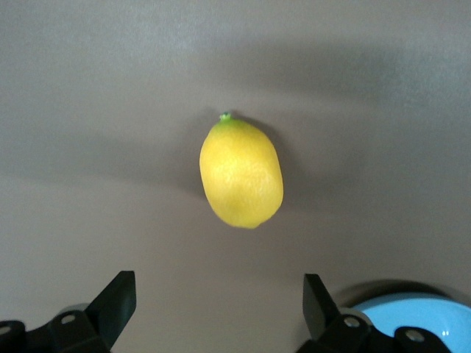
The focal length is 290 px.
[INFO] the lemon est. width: 60mm
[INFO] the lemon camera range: 203mm
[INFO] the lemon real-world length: 93mm
